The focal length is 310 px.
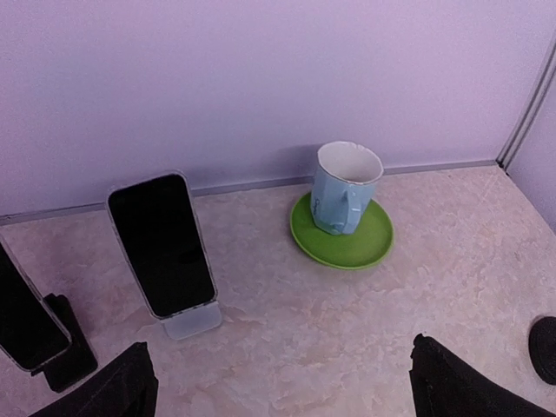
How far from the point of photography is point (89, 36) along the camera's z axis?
277mm

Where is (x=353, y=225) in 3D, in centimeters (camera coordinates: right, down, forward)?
(10.0, 2.3, 40.7)

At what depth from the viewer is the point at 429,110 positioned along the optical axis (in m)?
0.49

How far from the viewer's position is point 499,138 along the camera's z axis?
597 mm

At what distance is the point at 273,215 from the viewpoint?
45.0cm

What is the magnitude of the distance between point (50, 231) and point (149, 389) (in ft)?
1.44

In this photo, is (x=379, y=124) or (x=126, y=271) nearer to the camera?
(x=126, y=271)

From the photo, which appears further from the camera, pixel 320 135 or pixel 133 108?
pixel 320 135

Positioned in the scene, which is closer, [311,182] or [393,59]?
[393,59]

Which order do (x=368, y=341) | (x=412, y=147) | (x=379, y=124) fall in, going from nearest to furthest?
(x=368, y=341)
(x=379, y=124)
(x=412, y=147)

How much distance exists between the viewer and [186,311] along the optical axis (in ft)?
1.00

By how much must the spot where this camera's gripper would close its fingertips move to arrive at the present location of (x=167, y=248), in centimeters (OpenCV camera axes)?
(-10.4, -1.4, 17.3)

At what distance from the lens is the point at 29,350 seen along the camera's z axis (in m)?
0.21

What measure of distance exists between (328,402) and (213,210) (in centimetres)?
30.4

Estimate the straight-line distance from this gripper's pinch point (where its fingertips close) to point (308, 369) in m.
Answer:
0.24

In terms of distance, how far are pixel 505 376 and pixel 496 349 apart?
0.135ft

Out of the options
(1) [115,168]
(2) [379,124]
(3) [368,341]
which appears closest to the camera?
(3) [368,341]

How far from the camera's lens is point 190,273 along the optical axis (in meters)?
0.29

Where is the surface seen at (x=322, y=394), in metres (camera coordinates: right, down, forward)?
(0.046, 0.195, 0.279)

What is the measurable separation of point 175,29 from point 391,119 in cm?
36.9

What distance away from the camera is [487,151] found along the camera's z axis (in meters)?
0.62

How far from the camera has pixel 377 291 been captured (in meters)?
0.37

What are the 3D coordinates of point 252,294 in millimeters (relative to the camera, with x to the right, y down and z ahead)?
(-32, 104, 359)

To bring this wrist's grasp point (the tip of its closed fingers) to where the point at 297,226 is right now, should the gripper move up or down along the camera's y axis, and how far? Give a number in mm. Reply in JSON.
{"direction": "up", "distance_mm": 27}

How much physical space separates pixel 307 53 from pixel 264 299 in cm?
32.0

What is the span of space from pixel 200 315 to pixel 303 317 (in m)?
0.12

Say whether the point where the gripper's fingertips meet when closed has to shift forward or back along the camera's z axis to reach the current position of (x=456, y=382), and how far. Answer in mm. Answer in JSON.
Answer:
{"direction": "back", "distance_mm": 31}
